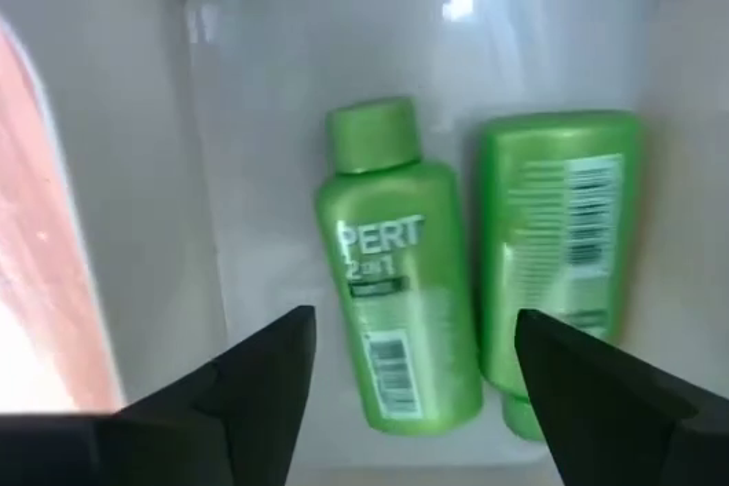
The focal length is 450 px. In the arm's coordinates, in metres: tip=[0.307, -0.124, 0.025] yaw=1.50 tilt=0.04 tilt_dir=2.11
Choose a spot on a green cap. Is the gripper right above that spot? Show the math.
Green cap: pixel (372, 128)
Spot straight below the gripper: (415, 308)
Error right in the picture ≈ -0.011 m
Error up in the picture ≈ 0.045 m
Picture right, in the arm's axes = (cos(yaw), sin(yaw)) = (cos(1.50), sin(1.50)) = (0.071, 0.997)
Picture up, in the arm's axes = (-sin(yaw), cos(yaw)) = (-0.997, 0.071)
Move = error right × picture right + error up × picture up = -0.011 × (0.071, 0.997) + 0.045 × (-0.997, 0.071) = (-0.046, -0.008) m
Goal = tip + move = (0.307, -0.124) + (-0.046, -0.008) = (0.261, -0.132) m
Length of the move = √((-0.046)² + (-0.008)²) = 0.047 m
Lined up (within 0.02 m)? 0.047 ≥ 0.02, so no
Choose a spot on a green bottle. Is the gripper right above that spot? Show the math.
Green bottle: pixel (388, 205)
Spot straight below the gripper: (415, 308)
Error right in the picture ≈ -0.007 m
Error up in the picture ≈ 0.028 m
Picture right, in the arm's axes = (cos(yaw), sin(yaw)) = (cos(1.50), sin(1.50)) = (0.071, 0.997)
Picture up, in the arm's axes = (-sin(yaw), cos(yaw)) = (-0.997, 0.071)
Move = error right × picture right + error up × picture up = -0.007 × (0.071, 0.997) + 0.028 × (-0.997, 0.071) = (-0.028, -0.005) m
Goal = tip + move = (0.307, -0.124) + (-0.028, -0.005) = (0.279, -0.129) m
Length of the move = √((-0.028)² + (-0.005)²) = 0.028 m
Lined up (within 0.02 m)? 0.028 ≥ 0.02, so no
